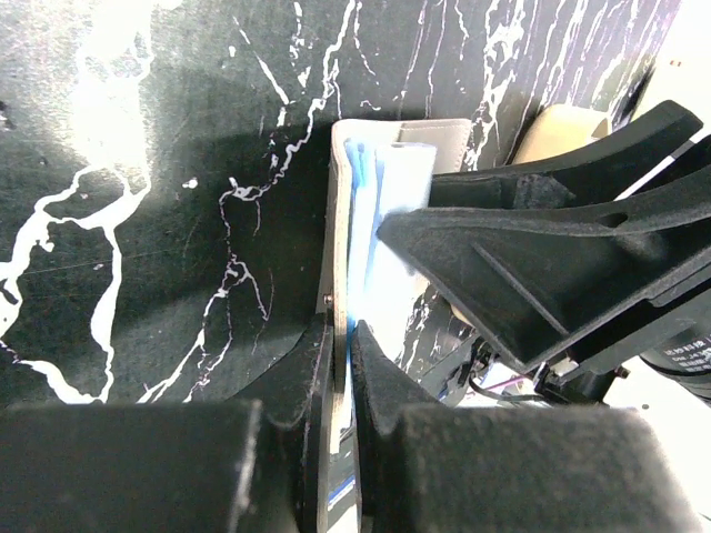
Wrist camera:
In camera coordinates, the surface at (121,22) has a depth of 10 cm.
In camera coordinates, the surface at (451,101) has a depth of 22 cm.
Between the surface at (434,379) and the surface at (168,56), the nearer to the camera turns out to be the surface at (168,56).
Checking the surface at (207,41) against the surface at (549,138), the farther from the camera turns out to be the surface at (549,138).
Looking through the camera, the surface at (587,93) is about 41 cm away.
